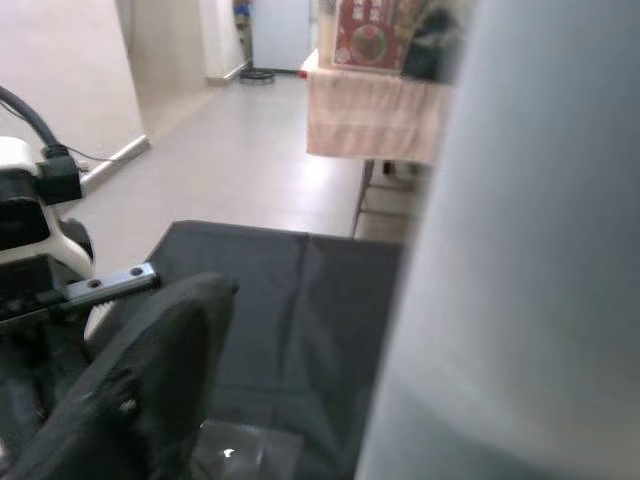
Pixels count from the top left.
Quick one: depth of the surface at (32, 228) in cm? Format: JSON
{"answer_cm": 16.1}

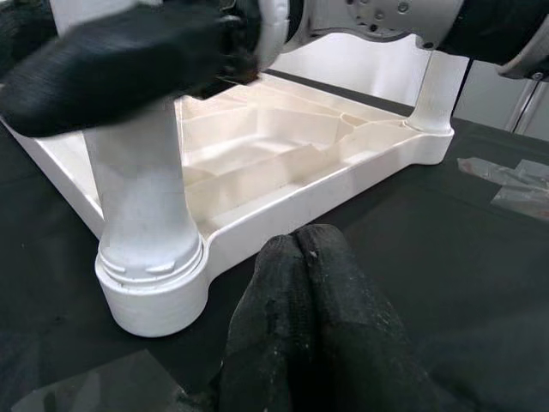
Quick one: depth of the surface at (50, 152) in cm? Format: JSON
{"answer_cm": 20.1}

